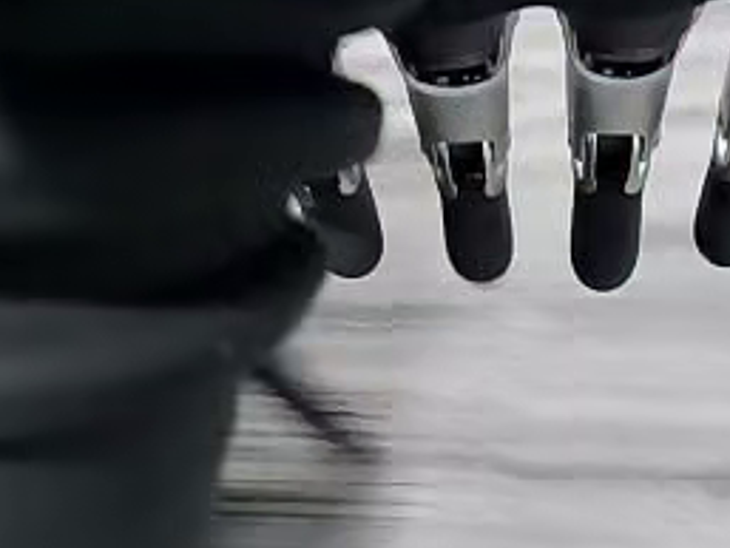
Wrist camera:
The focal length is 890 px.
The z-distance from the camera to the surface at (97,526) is 71mm.
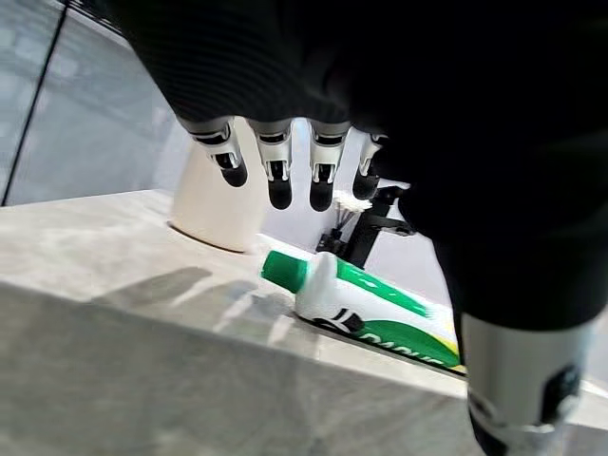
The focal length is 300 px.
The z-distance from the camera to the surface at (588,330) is 59mm.
